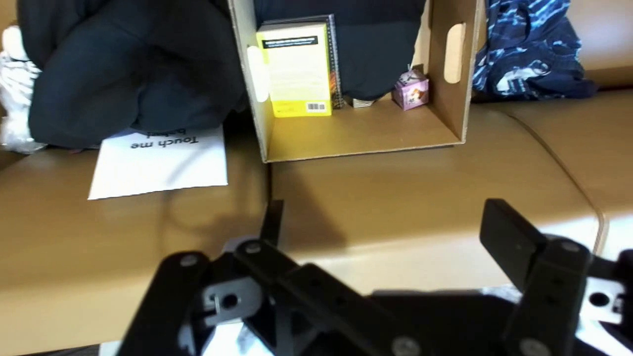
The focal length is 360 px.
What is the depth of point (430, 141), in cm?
72.7
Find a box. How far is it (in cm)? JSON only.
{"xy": [366, 133], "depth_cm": 76.6}
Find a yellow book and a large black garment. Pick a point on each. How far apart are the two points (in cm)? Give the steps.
Yellow book: at (296, 69), depth ≈ 78.4 cm
Large black garment: at (139, 74), depth ≈ 65.5 cm
Offset across the image ≈ 28.1 cm
Depth offset = 78.4 - 65.5 = 12.9 cm
Total distance = √(offset across the image² + depth offset²) = √(28.1² + 12.9²) = 30.9 cm
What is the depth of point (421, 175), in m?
0.710
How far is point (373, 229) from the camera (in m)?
0.620
